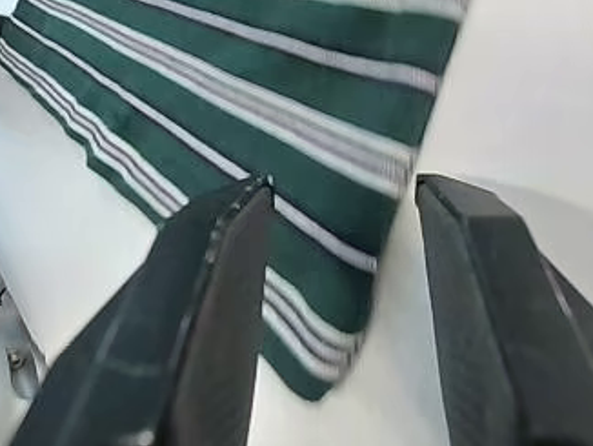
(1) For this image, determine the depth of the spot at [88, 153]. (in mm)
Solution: 236 mm.
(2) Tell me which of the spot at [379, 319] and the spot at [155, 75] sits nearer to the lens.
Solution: The spot at [379, 319].
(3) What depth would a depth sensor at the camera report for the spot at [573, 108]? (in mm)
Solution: 92 mm.
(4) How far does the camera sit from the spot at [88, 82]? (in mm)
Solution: 248 mm.
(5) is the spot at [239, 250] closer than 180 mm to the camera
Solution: Yes.
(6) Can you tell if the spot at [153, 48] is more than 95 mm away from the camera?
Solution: Yes.
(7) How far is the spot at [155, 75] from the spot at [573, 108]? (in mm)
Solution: 154 mm.
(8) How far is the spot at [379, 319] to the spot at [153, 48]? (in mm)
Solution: 146 mm.
